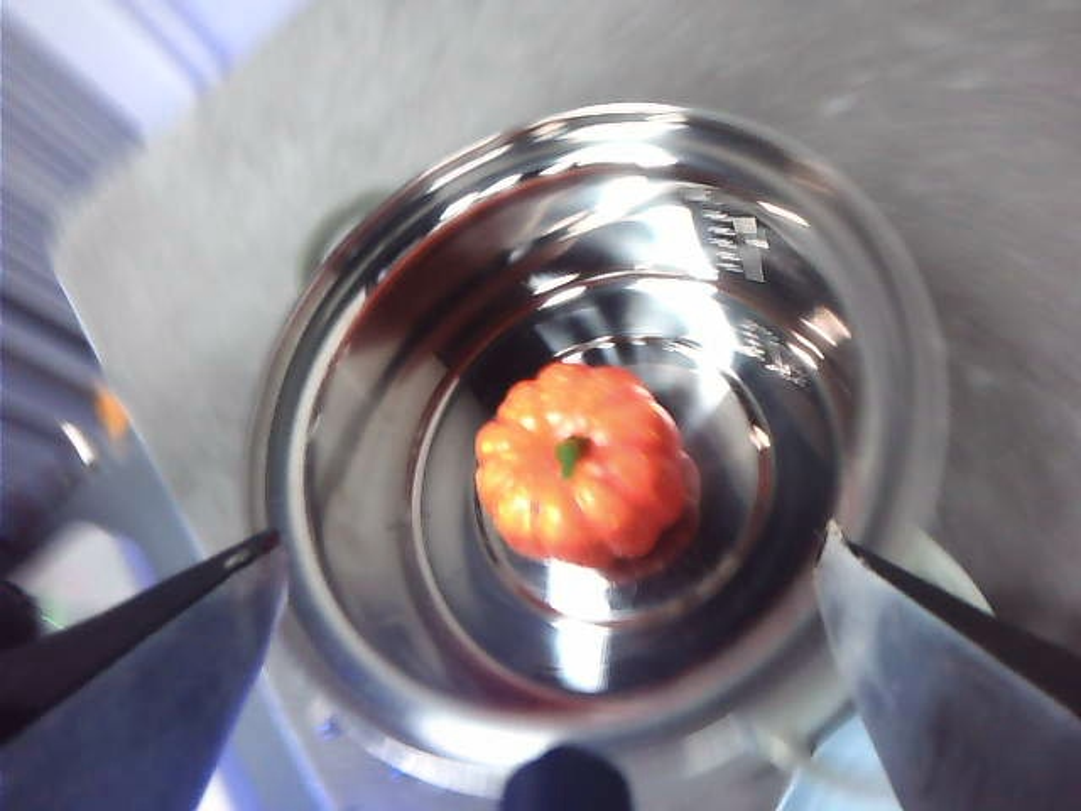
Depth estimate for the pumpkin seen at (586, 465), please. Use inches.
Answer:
Approx. 10.6 in.
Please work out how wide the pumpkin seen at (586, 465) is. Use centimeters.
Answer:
Approx. 8.4 cm.
